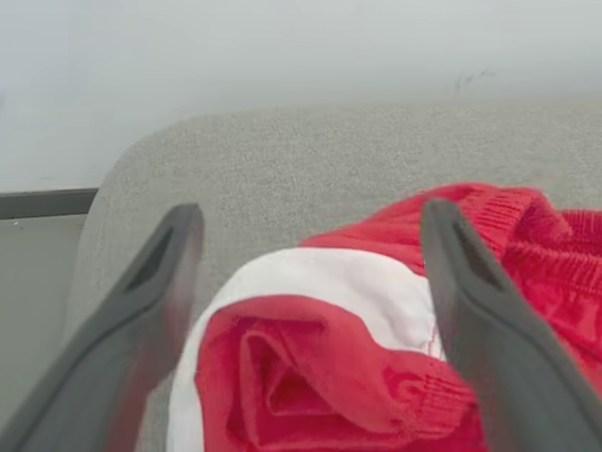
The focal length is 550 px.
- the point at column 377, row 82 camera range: 26 in
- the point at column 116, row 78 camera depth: 24 in
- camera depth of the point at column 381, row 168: 14 in
